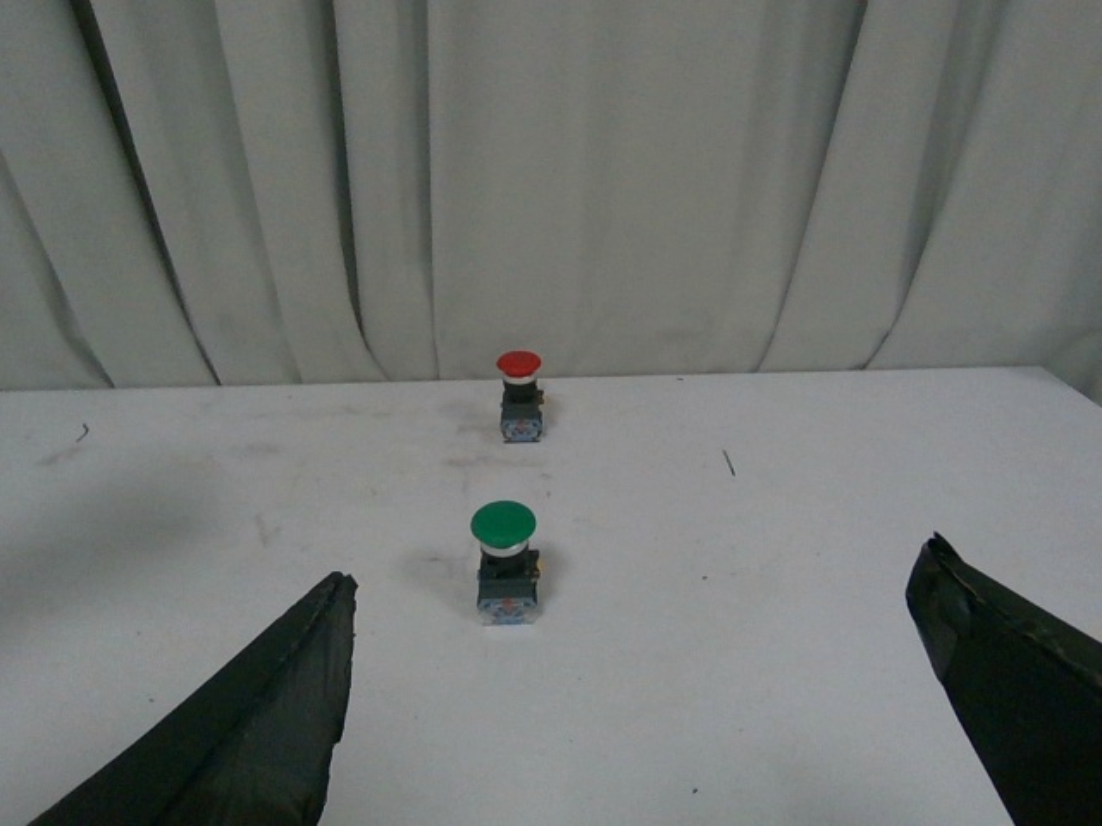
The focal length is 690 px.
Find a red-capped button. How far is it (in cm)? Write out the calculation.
Pixel: (519, 362)
Endpoints: (496, 364), (539, 364)
Span in pixels = 539 - 496 = 43 px
Physical span ~ 3.6 cm
Depth = focal length * physical span / span in pixels = 690 * 3.6 / 43 = 57.8 cm
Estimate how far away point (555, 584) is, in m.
0.463
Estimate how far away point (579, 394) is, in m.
0.684
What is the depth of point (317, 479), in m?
0.566
